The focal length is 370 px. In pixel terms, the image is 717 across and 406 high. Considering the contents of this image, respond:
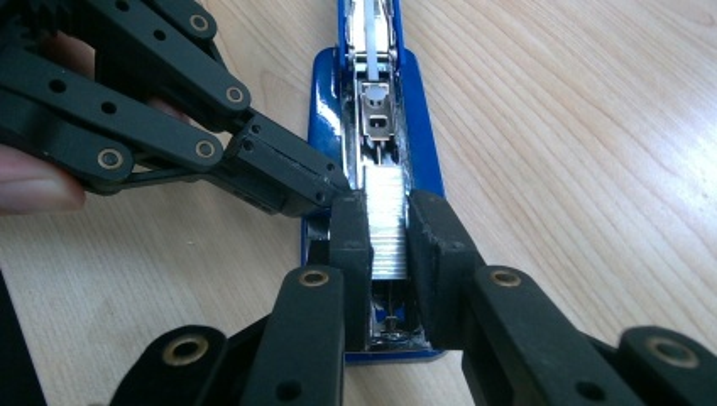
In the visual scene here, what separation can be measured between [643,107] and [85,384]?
0.262 meters

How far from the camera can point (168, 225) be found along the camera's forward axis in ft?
0.481

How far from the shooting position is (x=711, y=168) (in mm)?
167

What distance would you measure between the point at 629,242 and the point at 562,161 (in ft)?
0.141

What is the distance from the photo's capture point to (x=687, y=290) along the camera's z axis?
0.478ft

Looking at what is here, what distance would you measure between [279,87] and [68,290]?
11.8 centimetres

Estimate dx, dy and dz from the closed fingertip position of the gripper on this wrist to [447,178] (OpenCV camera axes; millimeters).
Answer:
(30, -17, 46)

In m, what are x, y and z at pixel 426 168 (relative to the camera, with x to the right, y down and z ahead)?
(0.027, -0.014, 0.146)

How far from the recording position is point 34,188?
81 millimetres

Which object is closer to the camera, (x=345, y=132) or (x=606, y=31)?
(x=345, y=132)

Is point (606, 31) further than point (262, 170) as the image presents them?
Yes

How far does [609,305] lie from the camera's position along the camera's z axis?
142 millimetres

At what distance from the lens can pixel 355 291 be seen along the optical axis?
7.4 centimetres

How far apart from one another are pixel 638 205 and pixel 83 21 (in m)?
0.207

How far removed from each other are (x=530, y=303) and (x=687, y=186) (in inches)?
6.17

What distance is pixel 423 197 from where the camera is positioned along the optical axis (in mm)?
93

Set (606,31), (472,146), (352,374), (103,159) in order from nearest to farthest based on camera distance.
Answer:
(103,159), (352,374), (472,146), (606,31)

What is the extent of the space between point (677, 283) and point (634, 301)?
21 millimetres

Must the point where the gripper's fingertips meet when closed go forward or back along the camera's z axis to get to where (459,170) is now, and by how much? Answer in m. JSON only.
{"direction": "forward", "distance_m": 0.048}

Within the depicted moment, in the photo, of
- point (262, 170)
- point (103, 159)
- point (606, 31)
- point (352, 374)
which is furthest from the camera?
point (606, 31)

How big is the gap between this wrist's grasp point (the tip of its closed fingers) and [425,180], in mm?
39

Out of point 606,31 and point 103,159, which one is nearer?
point 103,159

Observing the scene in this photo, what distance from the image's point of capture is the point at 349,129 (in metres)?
0.137

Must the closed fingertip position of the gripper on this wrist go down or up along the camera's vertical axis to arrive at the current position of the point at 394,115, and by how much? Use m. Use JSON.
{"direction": "up", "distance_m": 0.038}

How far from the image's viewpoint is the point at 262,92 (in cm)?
17.1

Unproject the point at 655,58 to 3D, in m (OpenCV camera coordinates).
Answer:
(0.154, -0.075, 0.189)

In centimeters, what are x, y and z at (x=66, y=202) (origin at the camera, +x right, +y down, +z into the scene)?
(-6.8, 0.0, 8.5)
